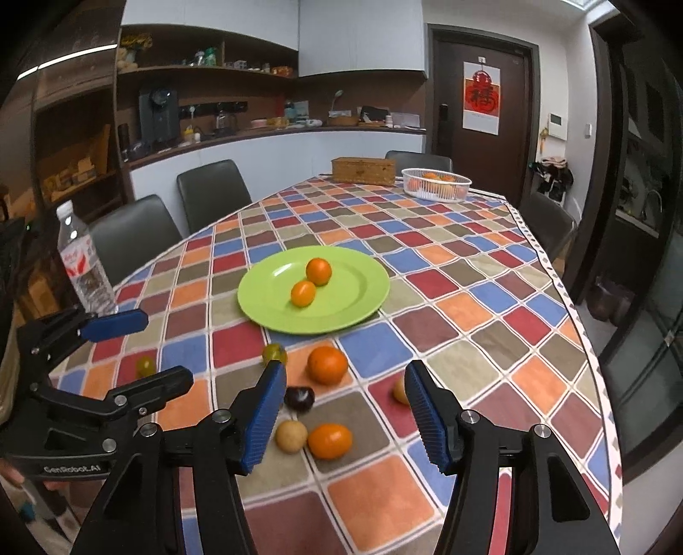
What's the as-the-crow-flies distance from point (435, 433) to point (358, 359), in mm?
Just about 210mm.

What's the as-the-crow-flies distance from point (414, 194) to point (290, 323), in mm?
Just about 709mm.

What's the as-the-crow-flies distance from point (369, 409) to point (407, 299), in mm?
Just about 185mm.

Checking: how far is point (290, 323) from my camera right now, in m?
About 0.311m.

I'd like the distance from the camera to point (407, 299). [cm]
37.3cm from the camera.

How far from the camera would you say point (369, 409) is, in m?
It's roughly 0.234m from the lens.

